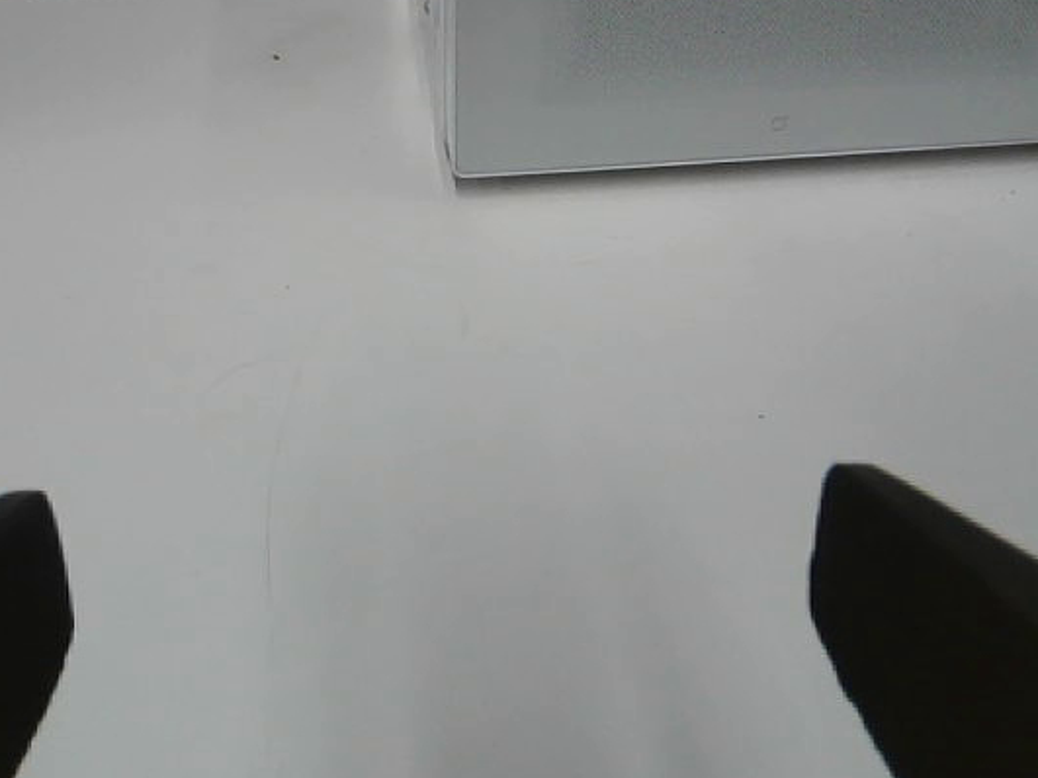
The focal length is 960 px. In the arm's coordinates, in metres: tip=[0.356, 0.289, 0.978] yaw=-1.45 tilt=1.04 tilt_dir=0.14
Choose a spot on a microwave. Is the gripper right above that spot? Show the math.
Microwave: at (739, 45)
Where the gripper would land: below the image
Gap right in the image ≈ 0.149 m
Gap up in the image ≈ 0.369 m
Image right, in the arm's axes = (cos(yaw), sin(yaw)) = (cos(-1.45), sin(-1.45)) = (0.121, -0.993)
Image up, in the arm's axes = (-sin(yaw), cos(yaw)) = (0.993, 0.121)
Move = gap right · image right + gap up · image up = 0.149 · (0.121, -0.993) + 0.369 · (0.993, 0.121) = (0.384, -0.103) m
New position = tip + move = (0.356, 0.289) + (0.384, -0.103) = (0.740, 0.186) m
Distance to move = √(0.384² + (-0.103)²) = 0.398 m
Lined up (within 0.02 m)? 0.398 ≥ 0.02, so no
